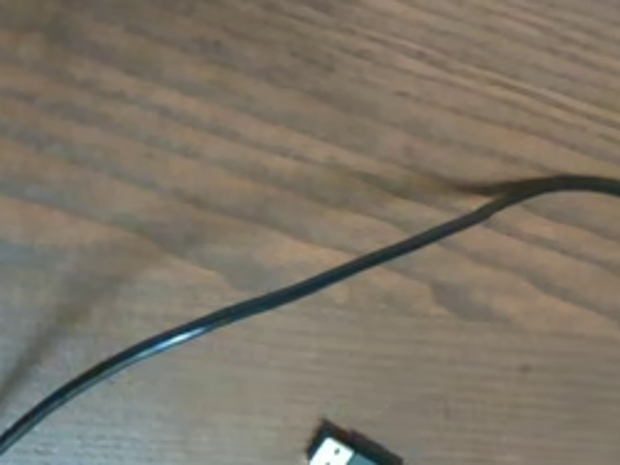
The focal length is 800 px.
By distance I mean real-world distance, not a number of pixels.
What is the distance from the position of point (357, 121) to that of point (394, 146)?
0.67 inches

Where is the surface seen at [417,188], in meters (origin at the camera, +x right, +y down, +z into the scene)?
(0.039, -0.016, 0.299)

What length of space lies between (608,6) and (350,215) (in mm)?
143

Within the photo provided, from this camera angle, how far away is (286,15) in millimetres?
277

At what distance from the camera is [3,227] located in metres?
0.241

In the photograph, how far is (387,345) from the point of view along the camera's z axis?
0.966 feet

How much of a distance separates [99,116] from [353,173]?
0.295 feet

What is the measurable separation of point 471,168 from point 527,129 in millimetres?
30

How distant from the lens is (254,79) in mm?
273

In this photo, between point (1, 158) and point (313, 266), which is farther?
point (313, 266)

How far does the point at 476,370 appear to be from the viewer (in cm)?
31.0

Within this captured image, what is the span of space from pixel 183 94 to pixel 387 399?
0.131 meters

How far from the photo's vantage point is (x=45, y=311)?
24.6 centimetres

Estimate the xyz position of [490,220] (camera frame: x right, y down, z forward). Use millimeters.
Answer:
(69, -4, 312)

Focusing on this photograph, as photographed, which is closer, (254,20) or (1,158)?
(1,158)

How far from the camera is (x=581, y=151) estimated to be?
1.079 feet

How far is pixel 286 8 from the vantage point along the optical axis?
0.277m

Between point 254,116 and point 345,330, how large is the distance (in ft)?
0.269

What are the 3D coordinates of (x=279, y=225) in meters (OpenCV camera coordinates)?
(-0.011, -0.002, 0.277)

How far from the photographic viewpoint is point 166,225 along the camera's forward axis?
261 millimetres
